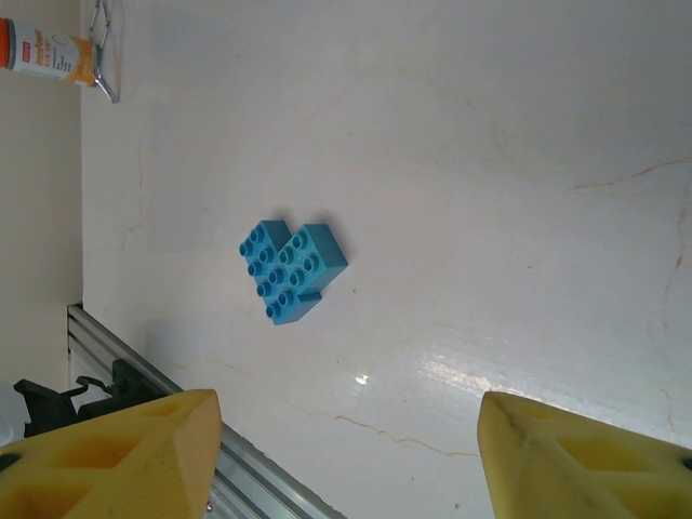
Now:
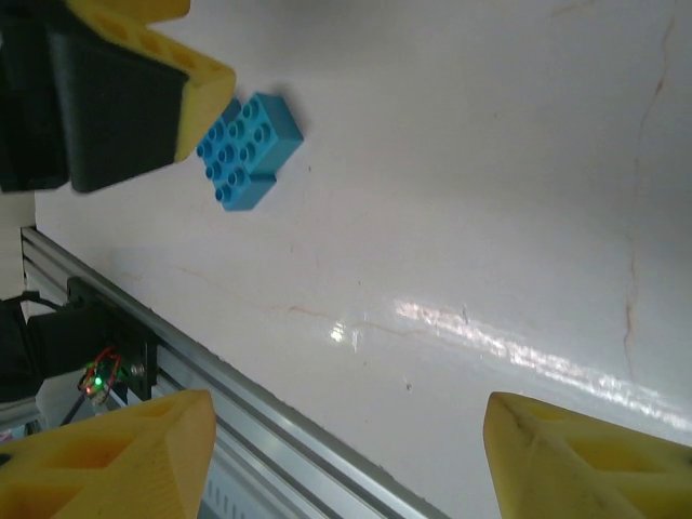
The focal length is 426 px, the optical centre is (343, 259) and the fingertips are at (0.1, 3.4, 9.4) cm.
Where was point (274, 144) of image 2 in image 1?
[322, 272]
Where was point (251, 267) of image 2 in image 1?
[298, 374]
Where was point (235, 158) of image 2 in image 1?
[285, 280]
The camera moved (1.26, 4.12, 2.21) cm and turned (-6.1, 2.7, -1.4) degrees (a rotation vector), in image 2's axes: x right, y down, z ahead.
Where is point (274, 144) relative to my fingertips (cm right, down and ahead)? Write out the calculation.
Match in image 1: (322, 272)
Lens distortion: small
With the camera's turn undone = (322, 272) rotated by (6.1, -2.7, 1.4) degrees = (302, 226)
Disparity in y = 226 − 144 = 82 px
Pixels from centre = 226 − 259 = -33 px
Depth = (focal length × move down − pixels from centre × move ahead) / disparity = (426 × 4.12 − (-33) × 2.21) / 82 = (1755.12 − (-72.93)) / 82 = 1828.05 / 82 = 22.3 cm
Right of the camera = (x − centre x) × depth / focal length = (274 − 343) × 22.3 / 426 = -3.6 cm
Down from the camera = (y − centre y) × depth / focal length = (144 − 259) × 22.3 / 426 = -6.0 cm
From the fingertips = (right, down, depth) − fingertips = (-3.6, -6.0, 22.3) − (0.1, 3.4, 9.4) = (-3.7, -9.4, 12.9) cm
Between the fingers? no
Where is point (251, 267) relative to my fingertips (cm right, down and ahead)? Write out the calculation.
Match in image 1: (298, 374)
Lens distortion: small
With the camera's turn undone = (298, 374) rotated by (6.1, -2.7, 1.4) degrees = (277, 326)
Disparity in y = 326 − 267 = 59 px
Pixels from centre = 326 − 259 = 67 px
Depth = (focal length × move down − pixels from centre × move ahead) / disparity = (426 × 4.12 − 67 × 2.21) / 59 = (1755.12 − 148.07) / 59 = 1607.05 / 59 = 27.2 cm
Right of the camera = (x − centre x) × depth / focal length = (251 − 343) × 27.2 / 426 = -5.9 cm
Down from the camera = (y − centre y) × depth / focal length = (267 − 259) × 27.2 / 426 = 0.5 cm
From the fingertips = (right, down, depth) − fingertips = (-5.9, 0.5, 27.2) − (0.1, 3.4, 9.4) = (-6.0, -2.9, 17.8) cm
Between the fingers? no
